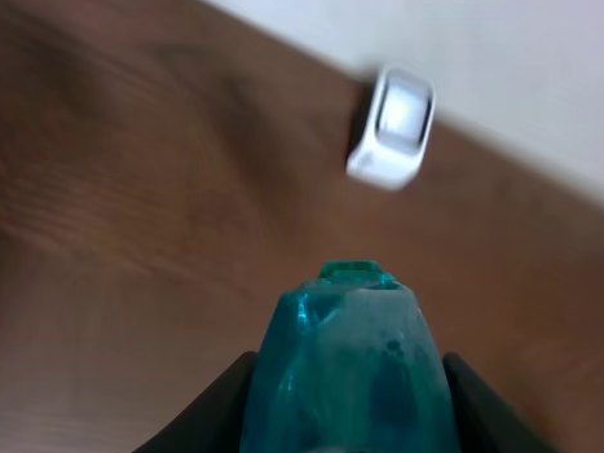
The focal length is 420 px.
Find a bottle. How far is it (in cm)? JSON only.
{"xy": [349, 403], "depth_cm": 6.7}
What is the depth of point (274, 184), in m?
0.504
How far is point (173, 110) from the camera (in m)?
0.470
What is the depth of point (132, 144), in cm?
44.0
